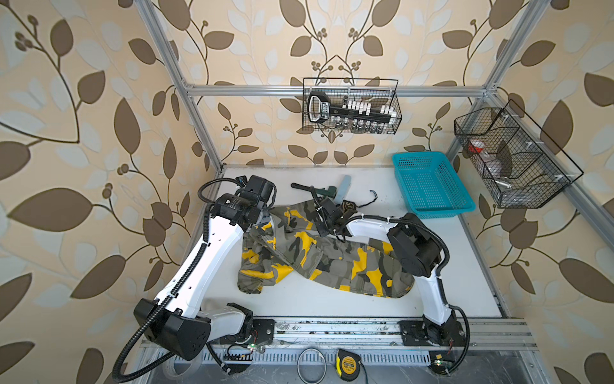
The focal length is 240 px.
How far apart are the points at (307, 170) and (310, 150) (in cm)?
10.5
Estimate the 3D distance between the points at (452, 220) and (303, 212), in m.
0.65
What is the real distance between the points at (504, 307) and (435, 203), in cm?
45.1
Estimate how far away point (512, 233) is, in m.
0.85
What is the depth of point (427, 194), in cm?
111.6
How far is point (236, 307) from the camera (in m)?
0.67
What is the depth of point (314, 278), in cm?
85.0
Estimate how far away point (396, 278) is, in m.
0.81
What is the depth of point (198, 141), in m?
1.09
